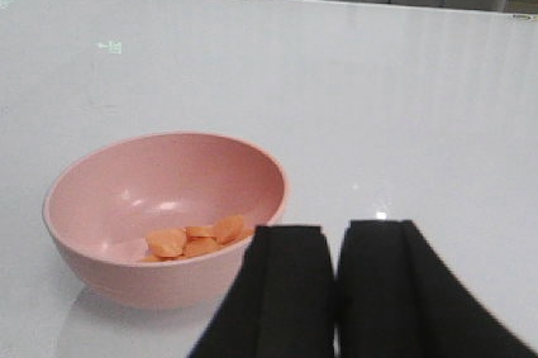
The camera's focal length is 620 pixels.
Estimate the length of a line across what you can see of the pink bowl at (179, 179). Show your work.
Actual size: about 12.3 cm
Edges: (44, 220), (279, 220)
Apparent size = 279 - 44 = 235 px
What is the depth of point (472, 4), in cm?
125.1
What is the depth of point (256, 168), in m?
0.41
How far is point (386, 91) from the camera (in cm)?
64.2
